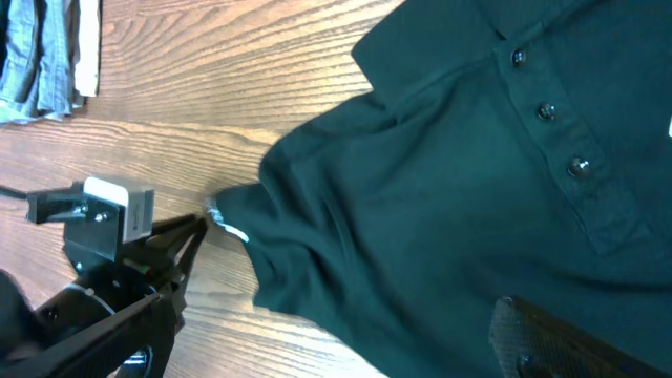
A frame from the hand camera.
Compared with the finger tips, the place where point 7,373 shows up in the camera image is lower.
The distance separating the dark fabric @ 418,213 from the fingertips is 17 cm.
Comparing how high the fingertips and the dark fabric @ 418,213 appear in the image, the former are lower.
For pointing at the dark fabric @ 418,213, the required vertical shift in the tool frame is down.
